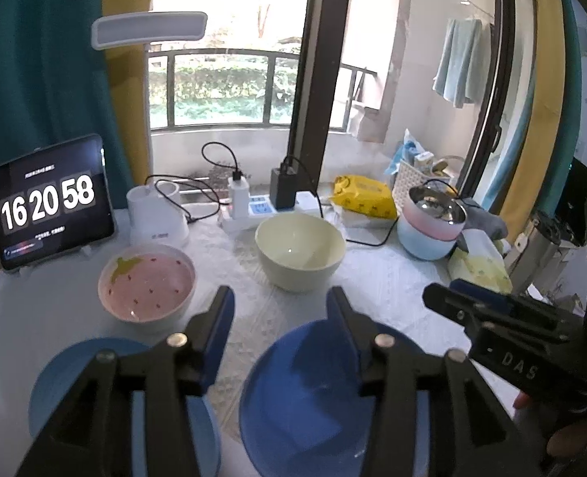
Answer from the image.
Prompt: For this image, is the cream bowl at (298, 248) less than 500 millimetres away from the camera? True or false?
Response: true

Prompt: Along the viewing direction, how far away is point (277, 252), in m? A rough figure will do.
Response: The depth is 0.37 metres.

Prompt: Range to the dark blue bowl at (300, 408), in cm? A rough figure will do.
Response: Somewhere near 20 centimetres.

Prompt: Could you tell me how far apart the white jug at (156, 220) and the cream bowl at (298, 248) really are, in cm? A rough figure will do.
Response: Estimated: 23 centimetres.

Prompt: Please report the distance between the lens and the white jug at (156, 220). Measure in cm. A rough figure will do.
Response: The camera is 36 centimetres from the white jug at (156, 220).

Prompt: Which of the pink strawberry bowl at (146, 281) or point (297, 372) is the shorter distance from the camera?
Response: That would be point (297, 372).

